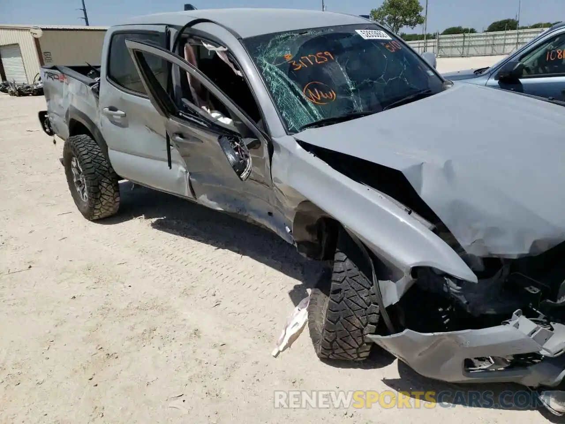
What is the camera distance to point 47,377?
9.07ft

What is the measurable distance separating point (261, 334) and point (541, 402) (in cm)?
159

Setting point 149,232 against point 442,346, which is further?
point 149,232

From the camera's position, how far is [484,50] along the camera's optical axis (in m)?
36.3

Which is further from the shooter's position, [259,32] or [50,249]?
[50,249]

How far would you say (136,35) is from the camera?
4035 mm

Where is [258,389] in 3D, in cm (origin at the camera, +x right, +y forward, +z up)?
(-13, 258, -98)

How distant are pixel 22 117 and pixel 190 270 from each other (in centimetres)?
1243

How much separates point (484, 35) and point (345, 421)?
128 feet

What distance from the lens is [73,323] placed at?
325 centimetres

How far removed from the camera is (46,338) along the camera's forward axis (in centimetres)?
311

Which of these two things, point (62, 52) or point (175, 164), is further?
point (62, 52)

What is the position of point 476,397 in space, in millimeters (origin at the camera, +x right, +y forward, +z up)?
(996, 2395, -955)

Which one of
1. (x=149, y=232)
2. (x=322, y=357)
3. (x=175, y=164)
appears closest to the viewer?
(x=322, y=357)

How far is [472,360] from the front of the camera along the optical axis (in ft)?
6.81

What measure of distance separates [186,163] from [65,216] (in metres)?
2.33

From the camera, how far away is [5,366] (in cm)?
287

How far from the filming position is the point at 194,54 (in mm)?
3549

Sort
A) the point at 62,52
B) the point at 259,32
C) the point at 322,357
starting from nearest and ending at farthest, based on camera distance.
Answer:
the point at 322,357, the point at 259,32, the point at 62,52

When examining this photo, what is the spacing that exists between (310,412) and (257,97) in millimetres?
1842

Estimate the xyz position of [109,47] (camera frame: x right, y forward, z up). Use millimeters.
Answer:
(-1635, 4391, 1552)

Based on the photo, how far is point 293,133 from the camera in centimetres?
272

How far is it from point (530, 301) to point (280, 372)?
1.39m
